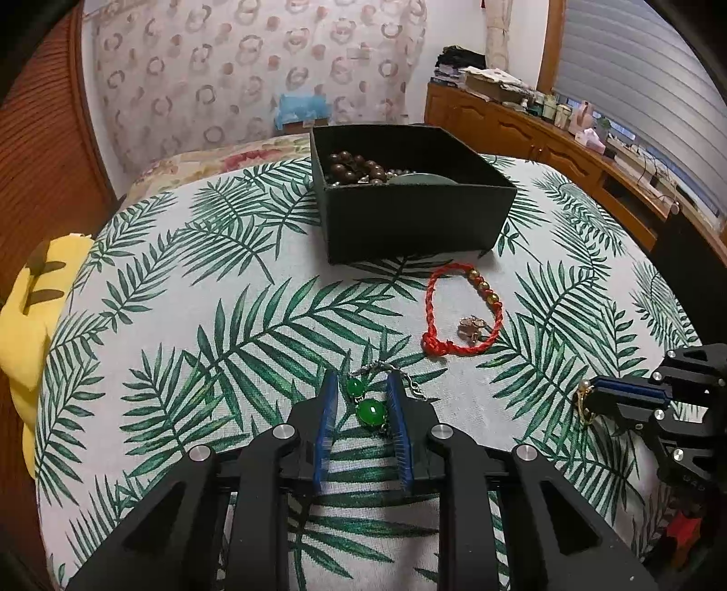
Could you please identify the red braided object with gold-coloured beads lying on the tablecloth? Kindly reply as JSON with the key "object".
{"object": "bracelet"}
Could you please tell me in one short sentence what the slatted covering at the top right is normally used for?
It is normally used to block or control the light coming through a window.
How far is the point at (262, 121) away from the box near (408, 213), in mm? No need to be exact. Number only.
1985
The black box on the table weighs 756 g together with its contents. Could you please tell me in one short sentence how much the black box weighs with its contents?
The black box weighs 756 g with its contents.
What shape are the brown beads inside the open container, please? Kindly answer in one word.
Round
